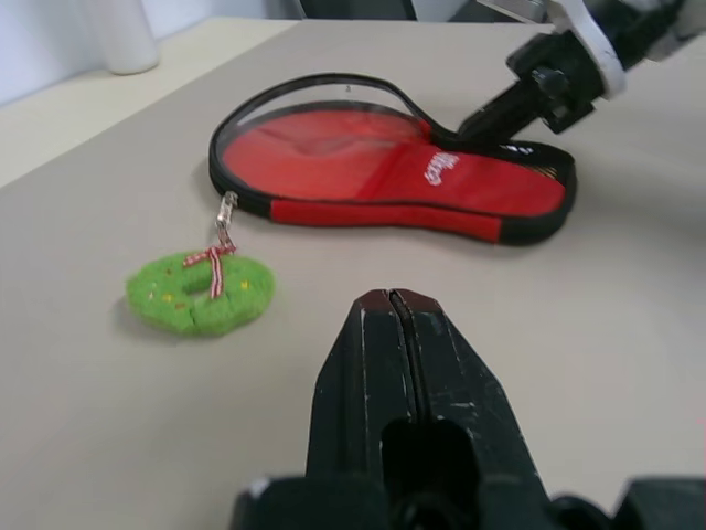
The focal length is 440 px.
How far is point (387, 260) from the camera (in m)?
0.239
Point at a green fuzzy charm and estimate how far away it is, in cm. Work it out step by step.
Pixel: (199, 293)
Edges: (126, 294), (274, 294)
Apparent size = 274 - 126 = 148 px
Actual size: about 7.8 cm
Distance = focal length * actual size / apparent size = 440 * 7.8 / 148 = 23.2 cm
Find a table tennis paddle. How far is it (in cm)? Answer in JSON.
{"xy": [320, 150], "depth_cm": 33.0}
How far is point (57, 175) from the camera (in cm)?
35.9
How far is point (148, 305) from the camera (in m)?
0.219
